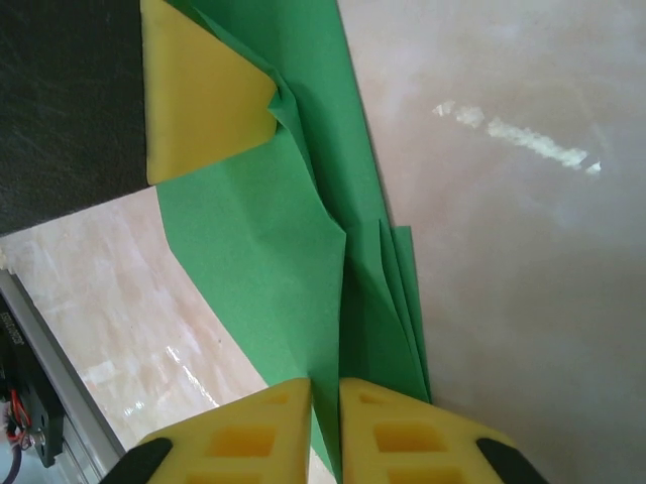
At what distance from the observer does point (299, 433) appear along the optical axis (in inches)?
2.61

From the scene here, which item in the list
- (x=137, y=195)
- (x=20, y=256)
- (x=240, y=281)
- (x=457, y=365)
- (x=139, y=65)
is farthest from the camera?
(x=20, y=256)

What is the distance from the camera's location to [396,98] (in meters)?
0.085

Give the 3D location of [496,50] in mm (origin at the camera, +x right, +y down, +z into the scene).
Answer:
(32, -36, 72)

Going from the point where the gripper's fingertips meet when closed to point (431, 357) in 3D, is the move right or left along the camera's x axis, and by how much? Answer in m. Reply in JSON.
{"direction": "right", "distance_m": 0.024}

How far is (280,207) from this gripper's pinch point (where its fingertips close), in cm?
4.9

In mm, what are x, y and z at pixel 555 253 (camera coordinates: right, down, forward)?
(42, 1, 71)

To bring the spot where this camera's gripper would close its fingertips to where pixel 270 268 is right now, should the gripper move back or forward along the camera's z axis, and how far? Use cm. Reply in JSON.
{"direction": "forward", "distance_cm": 1.9}

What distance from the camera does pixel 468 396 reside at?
0.085 m

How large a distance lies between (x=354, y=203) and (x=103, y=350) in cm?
18.9

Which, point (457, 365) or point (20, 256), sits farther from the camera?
point (20, 256)

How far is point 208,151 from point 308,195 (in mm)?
28

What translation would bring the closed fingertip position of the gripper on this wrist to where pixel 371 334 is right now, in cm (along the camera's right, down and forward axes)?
(1.1, -1.4, 0.2)

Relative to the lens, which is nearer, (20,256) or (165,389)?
(165,389)

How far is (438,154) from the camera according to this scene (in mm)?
81

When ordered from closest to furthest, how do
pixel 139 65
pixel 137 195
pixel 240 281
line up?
pixel 139 65 < pixel 240 281 < pixel 137 195

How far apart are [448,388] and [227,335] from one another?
3.14 inches

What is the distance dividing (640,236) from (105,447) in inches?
12.09

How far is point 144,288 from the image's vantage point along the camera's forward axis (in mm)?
172

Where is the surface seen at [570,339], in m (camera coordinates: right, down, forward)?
(0.045, 0.017, 0.071)

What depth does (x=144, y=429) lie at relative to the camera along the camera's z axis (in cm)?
19.6

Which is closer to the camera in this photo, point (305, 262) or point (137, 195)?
point (305, 262)

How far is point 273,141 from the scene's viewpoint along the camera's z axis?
0.102m

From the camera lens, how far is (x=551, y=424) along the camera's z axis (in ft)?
0.247

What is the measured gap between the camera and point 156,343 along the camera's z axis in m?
0.173

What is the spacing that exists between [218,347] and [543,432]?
105 mm

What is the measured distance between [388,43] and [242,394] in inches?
4.61
